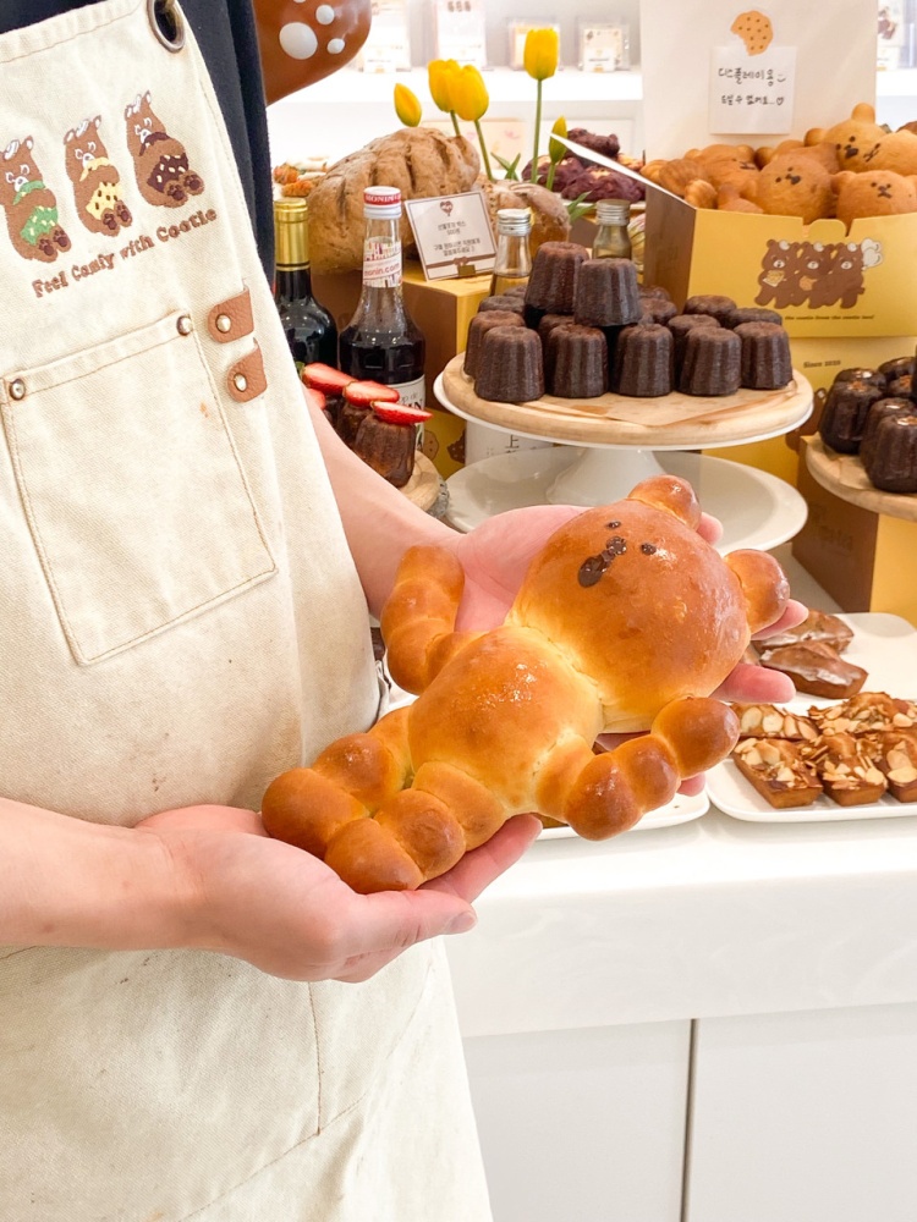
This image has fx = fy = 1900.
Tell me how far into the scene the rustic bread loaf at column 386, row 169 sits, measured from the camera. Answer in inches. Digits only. 64.2
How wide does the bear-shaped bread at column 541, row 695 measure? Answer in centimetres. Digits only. 17.4
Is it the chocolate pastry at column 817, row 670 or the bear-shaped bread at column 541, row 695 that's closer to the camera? bear-shaped bread
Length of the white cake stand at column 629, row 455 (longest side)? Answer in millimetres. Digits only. 303
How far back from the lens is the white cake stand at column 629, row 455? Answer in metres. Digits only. 1.545
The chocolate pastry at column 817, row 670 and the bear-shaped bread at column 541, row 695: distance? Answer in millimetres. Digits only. 475
